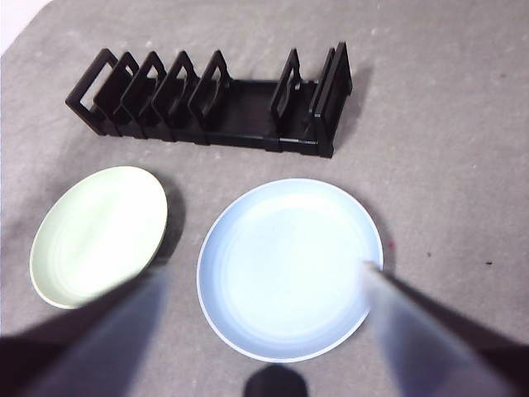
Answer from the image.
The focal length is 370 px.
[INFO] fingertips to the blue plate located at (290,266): 282mm
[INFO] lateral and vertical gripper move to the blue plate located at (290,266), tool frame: right: 22mm, then down: 148mm
